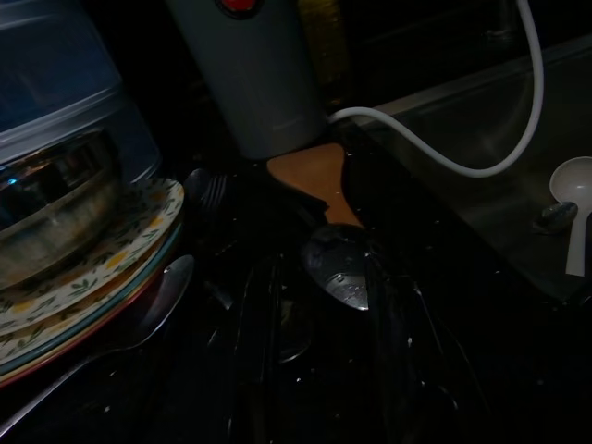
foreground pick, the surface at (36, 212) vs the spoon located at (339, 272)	spoon located at (339, 272)
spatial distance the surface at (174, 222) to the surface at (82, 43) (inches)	10.6
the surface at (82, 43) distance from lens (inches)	15.7
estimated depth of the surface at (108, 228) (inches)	12.5
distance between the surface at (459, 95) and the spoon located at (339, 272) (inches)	15.6
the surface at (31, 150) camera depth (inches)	13.5
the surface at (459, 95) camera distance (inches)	19.1
